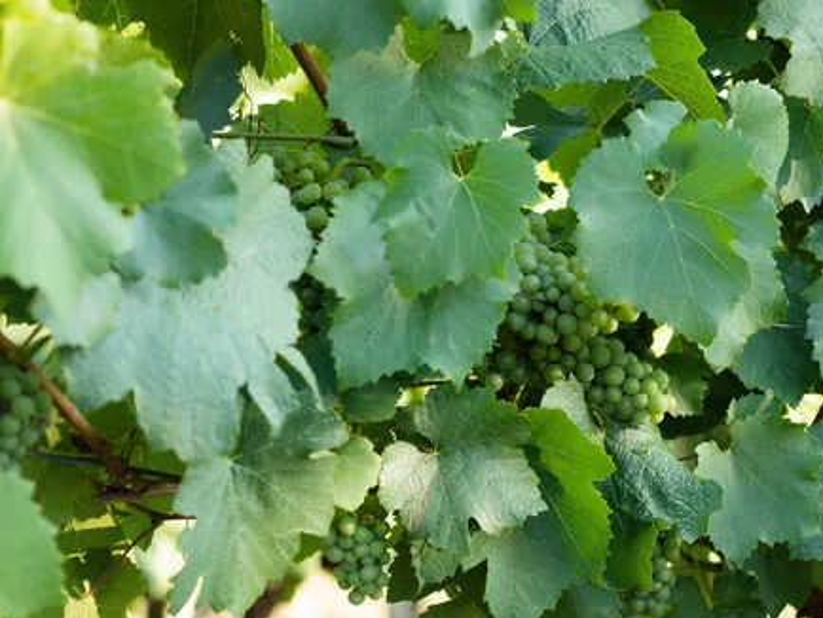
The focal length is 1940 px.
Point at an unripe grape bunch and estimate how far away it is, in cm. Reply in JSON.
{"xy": [571, 338], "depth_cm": 109.4}
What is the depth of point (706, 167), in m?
1.05
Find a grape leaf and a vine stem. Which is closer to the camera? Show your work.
Grape leaf: pixel (207, 328), depth: about 95.2 cm
Vine stem: pixel (285, 137), depth: about 108.7 cm
Compare the depths: 95.2 < 108.7
Closer: grape leaf
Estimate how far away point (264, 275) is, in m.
0.98
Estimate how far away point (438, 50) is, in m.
1.06
